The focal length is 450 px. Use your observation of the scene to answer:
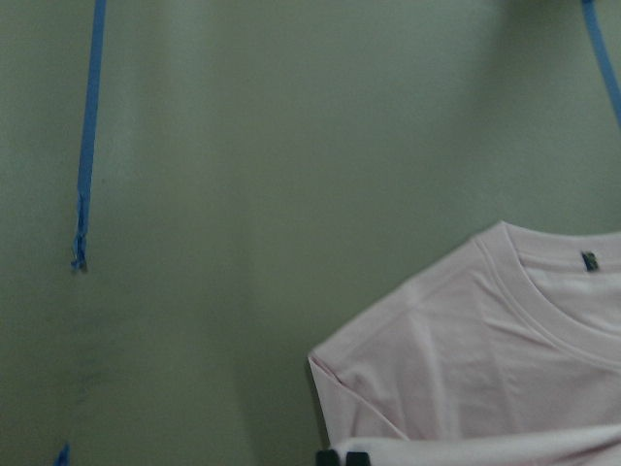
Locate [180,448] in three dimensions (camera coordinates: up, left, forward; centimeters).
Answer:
(-12.7, 7.8, 27.0)

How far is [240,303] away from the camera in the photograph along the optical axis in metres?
0.296

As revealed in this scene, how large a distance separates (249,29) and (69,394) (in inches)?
11.65

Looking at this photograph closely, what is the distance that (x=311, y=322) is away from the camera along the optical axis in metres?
0.291

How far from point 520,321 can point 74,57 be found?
0.385 metres

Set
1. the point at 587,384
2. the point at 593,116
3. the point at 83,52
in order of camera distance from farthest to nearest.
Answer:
the point at 83,52
the point at 593,116
the point at 587,384

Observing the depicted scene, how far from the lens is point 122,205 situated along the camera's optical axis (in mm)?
320

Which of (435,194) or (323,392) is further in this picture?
(435,194)

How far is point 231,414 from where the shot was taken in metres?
0.275

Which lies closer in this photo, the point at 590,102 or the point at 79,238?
the point at 79,238

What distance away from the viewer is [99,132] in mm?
338

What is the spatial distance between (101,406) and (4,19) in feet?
1.069

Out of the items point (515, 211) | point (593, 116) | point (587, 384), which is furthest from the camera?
point (593, 116)

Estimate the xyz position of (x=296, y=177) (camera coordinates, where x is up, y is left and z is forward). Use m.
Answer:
(0.042, 0.010, 0.323)

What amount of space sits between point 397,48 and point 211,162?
17.1 cm

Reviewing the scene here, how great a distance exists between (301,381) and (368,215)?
11.8 centimetres

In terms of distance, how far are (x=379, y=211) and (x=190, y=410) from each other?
0.582 ft

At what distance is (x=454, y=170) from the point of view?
32.1 centimetres

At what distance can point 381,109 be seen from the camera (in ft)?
1.108

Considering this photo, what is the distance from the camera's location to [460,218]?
310mm

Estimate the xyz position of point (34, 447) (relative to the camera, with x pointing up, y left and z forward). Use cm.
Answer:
(-12.9, 16.8, 27.3)

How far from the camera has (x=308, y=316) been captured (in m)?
0.292

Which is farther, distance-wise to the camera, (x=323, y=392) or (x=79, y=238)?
(x=79, y=238)
